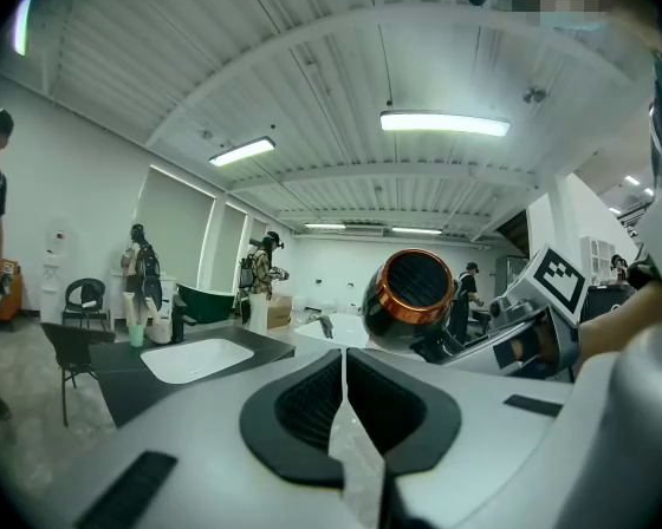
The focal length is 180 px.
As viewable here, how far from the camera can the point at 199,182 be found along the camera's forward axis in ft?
9.717

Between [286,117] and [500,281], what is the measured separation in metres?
5.288

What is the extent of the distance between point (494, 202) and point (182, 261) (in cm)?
597.6

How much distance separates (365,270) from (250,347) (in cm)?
391.4

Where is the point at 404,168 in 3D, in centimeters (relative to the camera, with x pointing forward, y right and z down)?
(215.9, 99.9, -132.5)

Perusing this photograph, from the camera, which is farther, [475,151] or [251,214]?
[251,214]

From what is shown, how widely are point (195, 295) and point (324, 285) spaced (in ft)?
9.924

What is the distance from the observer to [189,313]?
105.83 inches

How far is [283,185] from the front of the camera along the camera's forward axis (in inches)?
120.90

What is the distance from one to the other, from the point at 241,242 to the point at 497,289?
6.515 metres

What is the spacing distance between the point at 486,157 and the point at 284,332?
13.953ft

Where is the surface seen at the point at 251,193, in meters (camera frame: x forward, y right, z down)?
(3.836, -1.866, -1.666)

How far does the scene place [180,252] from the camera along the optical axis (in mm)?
2857

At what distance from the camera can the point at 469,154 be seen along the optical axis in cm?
165.2

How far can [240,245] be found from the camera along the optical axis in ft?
13.960

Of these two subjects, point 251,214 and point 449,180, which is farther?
point 251,214

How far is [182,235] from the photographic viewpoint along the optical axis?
2.867 m

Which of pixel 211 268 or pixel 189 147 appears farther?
pixel 211 268

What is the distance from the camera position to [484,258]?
3.815 m

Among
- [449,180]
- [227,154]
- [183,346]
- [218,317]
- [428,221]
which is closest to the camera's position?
[183,346]

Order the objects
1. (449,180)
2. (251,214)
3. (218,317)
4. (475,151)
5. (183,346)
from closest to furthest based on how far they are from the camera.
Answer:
(183,346), (475,151), (449,180), (218,317), (251,214)

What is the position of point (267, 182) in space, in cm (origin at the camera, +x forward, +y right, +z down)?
(303.1, -116.6, -150.6)

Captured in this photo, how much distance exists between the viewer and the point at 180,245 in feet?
9.319
